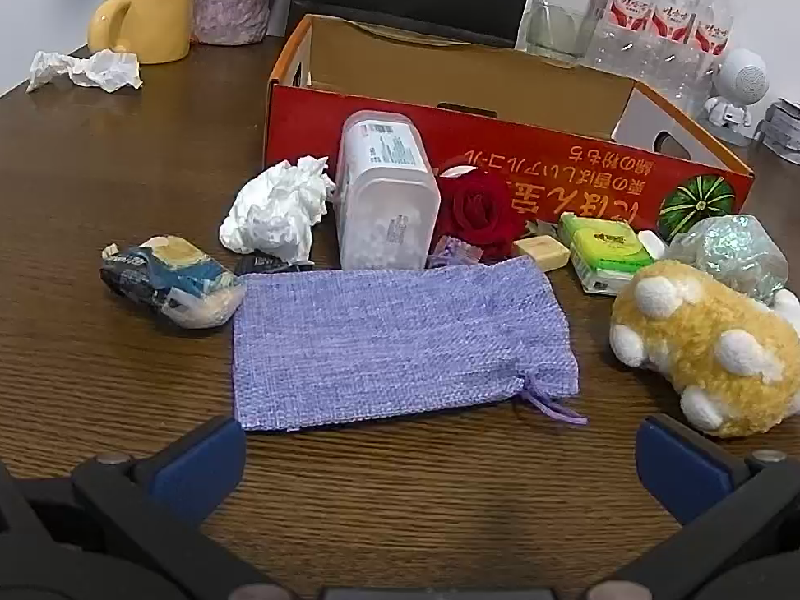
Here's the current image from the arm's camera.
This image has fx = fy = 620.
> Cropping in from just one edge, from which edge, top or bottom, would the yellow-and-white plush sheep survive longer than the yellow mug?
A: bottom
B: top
B
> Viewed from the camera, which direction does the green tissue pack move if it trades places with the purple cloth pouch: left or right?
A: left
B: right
A
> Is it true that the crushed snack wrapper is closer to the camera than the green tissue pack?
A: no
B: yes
B
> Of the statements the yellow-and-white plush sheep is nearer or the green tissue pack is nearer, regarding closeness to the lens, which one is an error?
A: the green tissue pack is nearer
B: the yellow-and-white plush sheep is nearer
A
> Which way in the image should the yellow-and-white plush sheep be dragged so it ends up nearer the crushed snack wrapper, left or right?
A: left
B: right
A
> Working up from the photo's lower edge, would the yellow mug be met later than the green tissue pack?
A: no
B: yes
B
